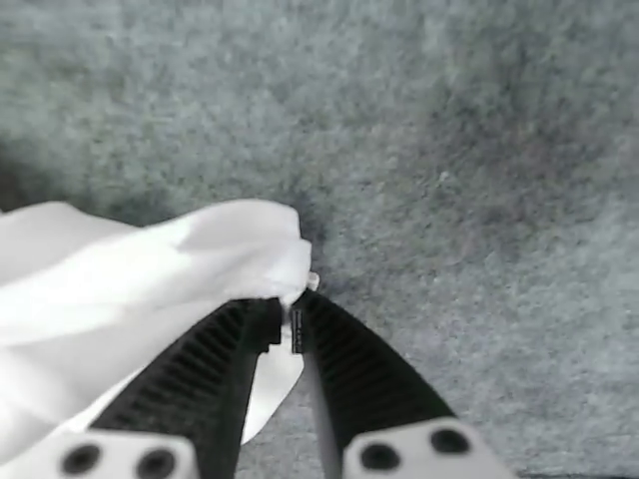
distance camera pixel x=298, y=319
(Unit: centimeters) Close to 12.5 cm.
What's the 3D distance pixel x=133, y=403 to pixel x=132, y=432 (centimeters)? About 0.8 cm.
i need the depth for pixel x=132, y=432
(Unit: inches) I'd say 3.2 in.
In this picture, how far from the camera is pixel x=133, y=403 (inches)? About 3.5 in.
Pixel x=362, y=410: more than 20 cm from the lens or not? nope
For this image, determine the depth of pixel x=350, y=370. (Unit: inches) It's about 4.0 in away.
